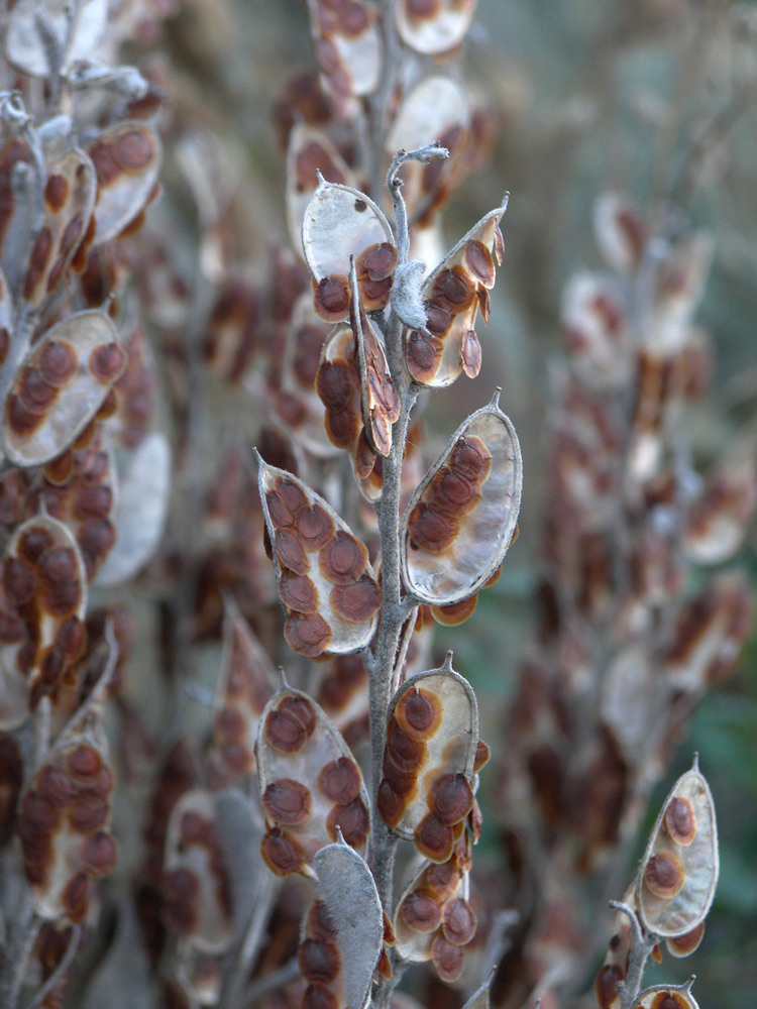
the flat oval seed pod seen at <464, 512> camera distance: 108 millimetres
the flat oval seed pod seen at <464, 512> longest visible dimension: 14 millimetres
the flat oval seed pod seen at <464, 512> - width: 7 millimetres
